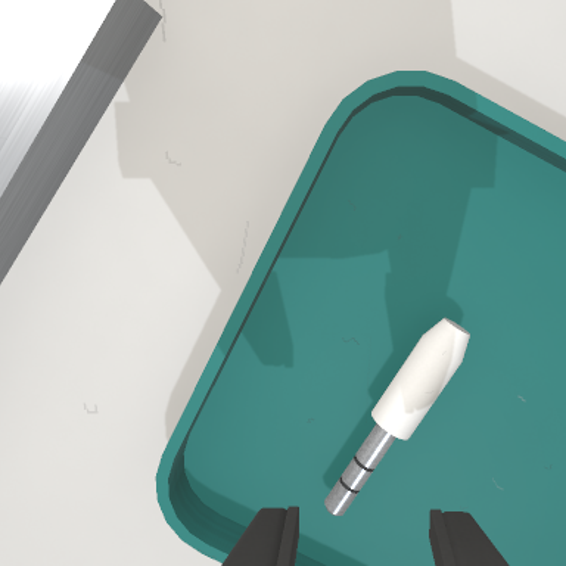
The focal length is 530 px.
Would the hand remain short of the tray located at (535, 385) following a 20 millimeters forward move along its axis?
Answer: Yes
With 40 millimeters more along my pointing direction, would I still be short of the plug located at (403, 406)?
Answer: No
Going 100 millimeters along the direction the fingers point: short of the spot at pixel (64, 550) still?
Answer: No
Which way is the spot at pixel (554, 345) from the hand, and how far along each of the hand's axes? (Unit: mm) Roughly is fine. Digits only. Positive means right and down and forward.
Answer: [52, -28, 38]
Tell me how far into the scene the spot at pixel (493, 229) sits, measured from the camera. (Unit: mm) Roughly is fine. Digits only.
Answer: 138
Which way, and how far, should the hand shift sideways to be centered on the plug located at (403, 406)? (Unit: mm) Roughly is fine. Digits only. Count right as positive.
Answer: 10
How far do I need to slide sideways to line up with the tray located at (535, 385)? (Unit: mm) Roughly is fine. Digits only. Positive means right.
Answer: 48
